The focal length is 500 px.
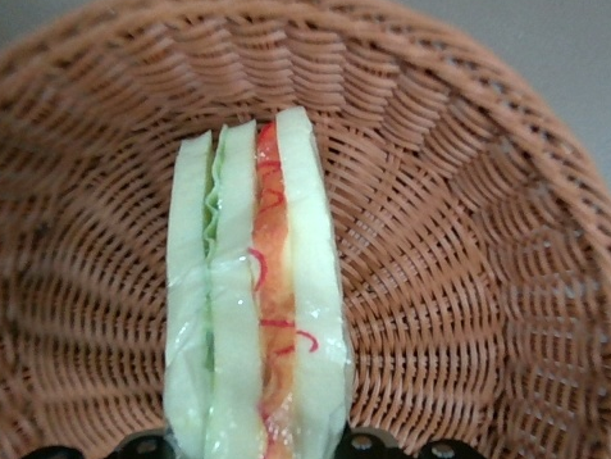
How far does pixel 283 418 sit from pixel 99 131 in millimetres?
139

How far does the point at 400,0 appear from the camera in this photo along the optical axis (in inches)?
8.74

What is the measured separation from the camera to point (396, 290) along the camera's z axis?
22.5cm

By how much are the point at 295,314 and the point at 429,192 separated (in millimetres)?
111

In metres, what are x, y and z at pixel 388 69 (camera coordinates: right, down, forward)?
(0.031, -0.059, 0.181)

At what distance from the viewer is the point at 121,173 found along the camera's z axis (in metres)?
0.21

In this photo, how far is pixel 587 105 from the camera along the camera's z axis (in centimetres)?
22.5

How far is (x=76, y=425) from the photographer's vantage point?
0.23 metres

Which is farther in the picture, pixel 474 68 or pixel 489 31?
pixel 489 31

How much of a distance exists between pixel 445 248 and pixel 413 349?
49 millimetres

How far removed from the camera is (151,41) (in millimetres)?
172

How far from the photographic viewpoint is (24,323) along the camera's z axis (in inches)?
8.62

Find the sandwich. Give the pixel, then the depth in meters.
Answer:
(256, 325), 0.127 meters

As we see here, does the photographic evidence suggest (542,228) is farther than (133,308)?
No

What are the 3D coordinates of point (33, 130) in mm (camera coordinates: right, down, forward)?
(-98, -36, 183)

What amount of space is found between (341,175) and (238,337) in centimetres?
10.6

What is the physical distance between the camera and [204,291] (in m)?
0.14

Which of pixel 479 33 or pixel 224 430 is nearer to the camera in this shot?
pixel 224 430
